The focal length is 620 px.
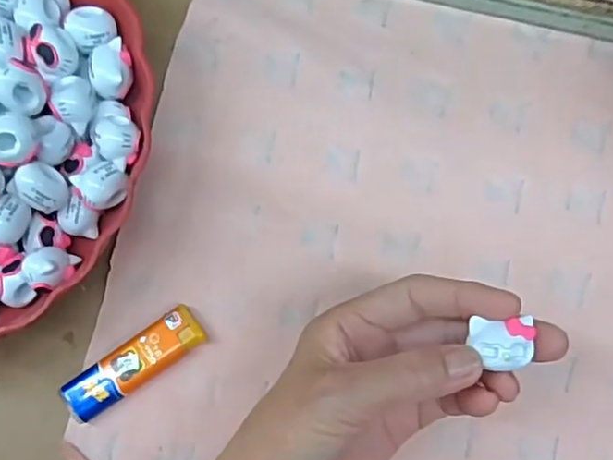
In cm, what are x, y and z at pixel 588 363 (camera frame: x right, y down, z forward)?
(14.6, 7.2, 32.3)

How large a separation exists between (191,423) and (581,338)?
8.24 inches

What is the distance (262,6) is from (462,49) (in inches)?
4.45

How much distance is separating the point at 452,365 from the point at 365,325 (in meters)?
0.04

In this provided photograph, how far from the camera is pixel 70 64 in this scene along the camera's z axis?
0.32 meters

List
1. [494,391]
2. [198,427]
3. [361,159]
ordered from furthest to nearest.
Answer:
[361,159], [198,427], [494,391]

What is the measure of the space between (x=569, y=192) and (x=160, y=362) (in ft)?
0.77

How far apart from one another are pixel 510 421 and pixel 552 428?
2.2 cm

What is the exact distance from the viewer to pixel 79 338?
1.053ft

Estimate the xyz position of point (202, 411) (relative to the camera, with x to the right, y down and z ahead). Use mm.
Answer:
(-55, 96, 309)

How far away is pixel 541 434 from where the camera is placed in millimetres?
312

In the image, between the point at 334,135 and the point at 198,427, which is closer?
the point at 198,427

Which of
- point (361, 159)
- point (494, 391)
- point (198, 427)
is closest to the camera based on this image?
point (494, 391)

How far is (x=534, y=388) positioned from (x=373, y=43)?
0.678 ft

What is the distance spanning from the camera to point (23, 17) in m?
0.32

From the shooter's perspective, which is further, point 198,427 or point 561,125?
point 561,125

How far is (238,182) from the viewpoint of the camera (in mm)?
343

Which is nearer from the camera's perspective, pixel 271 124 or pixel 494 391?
pixel 494 391

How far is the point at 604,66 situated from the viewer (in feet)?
1.21

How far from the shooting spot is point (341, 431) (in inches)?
9.01

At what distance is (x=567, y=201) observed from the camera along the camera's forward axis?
1.141ft

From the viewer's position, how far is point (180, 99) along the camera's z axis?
14.07 inches

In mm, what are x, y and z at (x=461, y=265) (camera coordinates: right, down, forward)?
(81, 22, 335)
